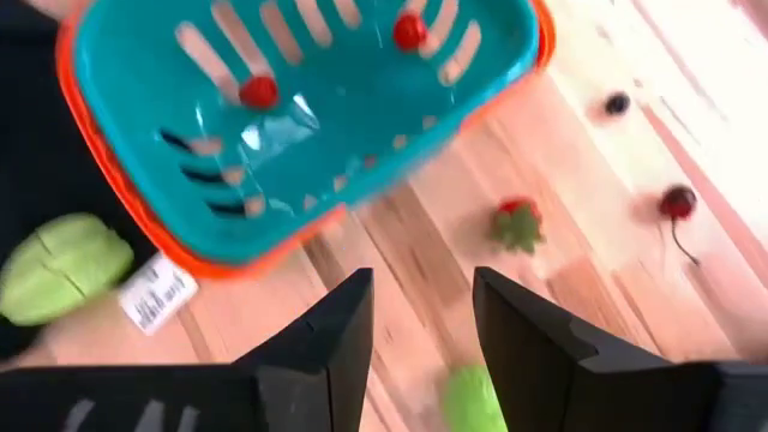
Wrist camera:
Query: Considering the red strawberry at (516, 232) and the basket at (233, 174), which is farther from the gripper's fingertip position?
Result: basket
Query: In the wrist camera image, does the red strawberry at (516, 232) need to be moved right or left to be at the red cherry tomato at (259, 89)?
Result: left
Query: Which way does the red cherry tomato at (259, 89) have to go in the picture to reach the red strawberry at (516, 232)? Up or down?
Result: down
